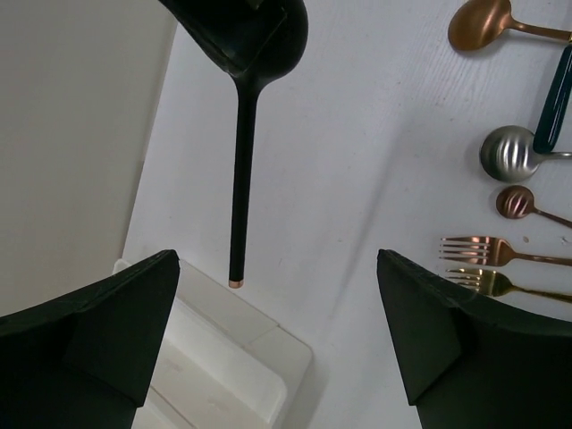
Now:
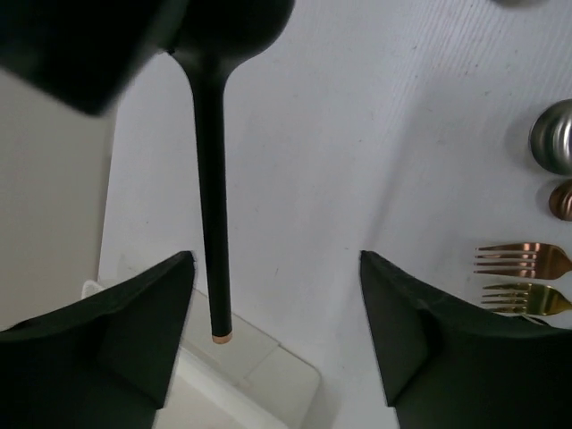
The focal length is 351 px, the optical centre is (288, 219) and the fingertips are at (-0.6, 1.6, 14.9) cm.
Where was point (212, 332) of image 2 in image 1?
[229, 277]
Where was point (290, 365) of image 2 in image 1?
[287, 341]
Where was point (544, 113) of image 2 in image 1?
[489, 136]
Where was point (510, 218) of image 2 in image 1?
[468, 216]
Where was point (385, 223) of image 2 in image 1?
[373, 220]
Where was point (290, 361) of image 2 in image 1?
[286, 338]
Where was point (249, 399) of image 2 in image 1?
[251, 358]
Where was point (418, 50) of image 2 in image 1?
[401, 85]
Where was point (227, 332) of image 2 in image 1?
[240, 279]
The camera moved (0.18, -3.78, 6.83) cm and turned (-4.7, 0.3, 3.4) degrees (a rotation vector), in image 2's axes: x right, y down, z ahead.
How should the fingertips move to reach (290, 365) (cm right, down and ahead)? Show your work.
Match in image 1: (287, 341)
Lens distortion: small
Without the rotation = (287, 341) rotated by (4.7, -0.3, -3.4) degrees = (291, 309)
Disparity in y = 309 − 365 = -56 px
Pixels from centre = 309 − 219 = 90 px
Depth = (focal length × move down − pixels from centre × move ahead) ÷ disparity = (351 × (-3.78) − 90 × 6.83) ÷ (-56) = (-1326.78 − 614.7) ÷ (-56) = -1941.48 ÷ (-56) = 34.7 cm
Right of the camera = (x − centre x) × depth ÷ focal length = (290 − 288) × 34.7 ÷ 351 = 0.2 cm
Down from the camera = (y − centre y) × depth ÷ focal length = (365 − 219) × 34.7 ÷ 351 = 14.4 cm
From the fingertips = (right, down, depth) − fingertips = (0.2, 14.4, 34.7) − (-0.6, 1.6, 14.9) = (0.8, 12.8, 19.8) cm
Between the fingers? no
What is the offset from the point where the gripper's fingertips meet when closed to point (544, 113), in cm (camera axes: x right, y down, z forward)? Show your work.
Match in image 1: (489, 136)
Lens distortion: small
Without the rotation = (489, 136) rotated by (4.7, -0.3, -3.4) degrees = (485, 93)
Disparity in x = 485 − 544 = -59 px
Pixels from centre = 485 − 288 = 197 px
Depth = (focal length × move right − pixels from centre × move ahead) ÷ disparity = (351 × 0.18 − 197 × 6.83) ÷ (-59) = (63.18 − 1345.51) ÷ (-59) = -1282.33 ÷ (-59) = 21.7 cm
Right of the camera ≈ 16.1 cm
Down from the camera ≈ -6.6 cm
From the fingertips = (right, down, depth) − fingertips = (16.1, -6.6, 21.7) − (-0.6, 1.6, 14.9) = (16.7, -8.2, 6.8) cm
Between the fingers? no
